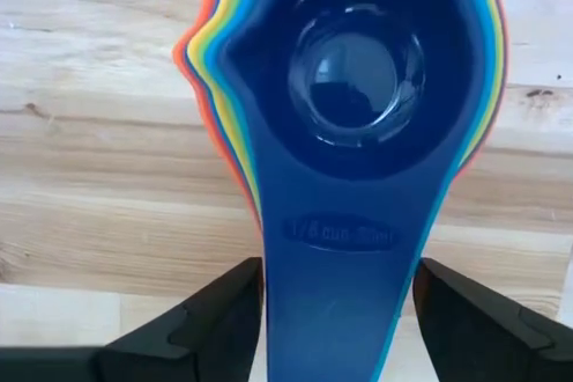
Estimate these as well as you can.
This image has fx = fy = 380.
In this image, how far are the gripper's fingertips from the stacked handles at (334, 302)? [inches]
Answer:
0.6
